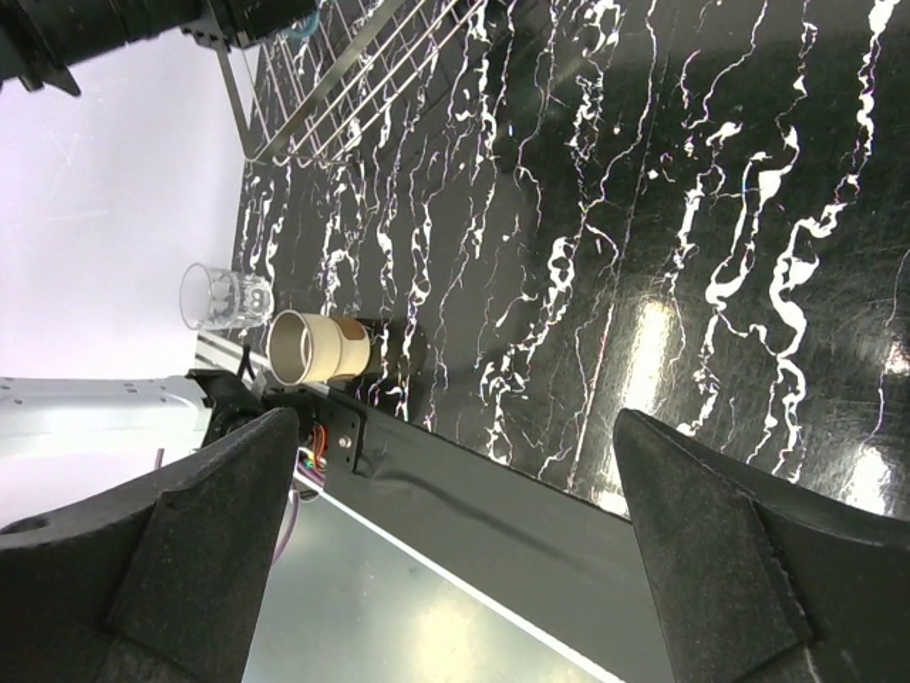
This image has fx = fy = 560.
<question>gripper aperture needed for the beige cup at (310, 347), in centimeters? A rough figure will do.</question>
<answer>About 7 centimeters, judging by the image.</answer>
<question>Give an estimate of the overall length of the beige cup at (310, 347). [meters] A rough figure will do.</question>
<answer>It's about 0.11 meters long.</answer>
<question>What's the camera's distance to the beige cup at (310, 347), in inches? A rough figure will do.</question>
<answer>Around 21 inches.</answer>
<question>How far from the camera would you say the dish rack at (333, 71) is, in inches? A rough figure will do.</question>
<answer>19 inches, roughly.</answer>
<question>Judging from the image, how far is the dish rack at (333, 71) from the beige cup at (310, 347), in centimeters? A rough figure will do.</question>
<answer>Just about 25 centimeters.</answer>
